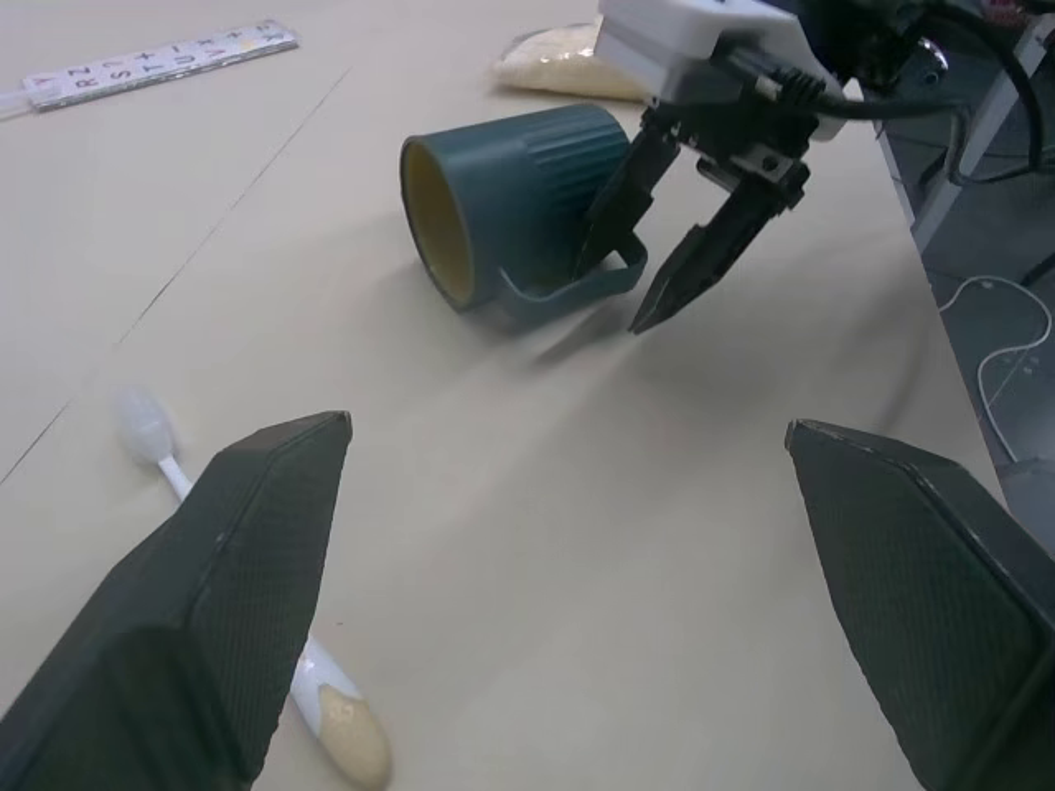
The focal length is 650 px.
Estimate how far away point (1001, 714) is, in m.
0.060
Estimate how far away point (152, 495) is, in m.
0.252
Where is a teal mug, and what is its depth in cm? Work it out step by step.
Location: (510, 208)
Endpoints: (505, 119), (545, 321)
Size in pixels = sqrt((545 - 505)^2 + (321 - 119)^2) = 206 px
Real size: about 9.1 cm
Distance from the camera = focal length * real size / size in pixels = 650 * 9.1 / 206 = 28.7 cm
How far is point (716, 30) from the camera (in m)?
0.196
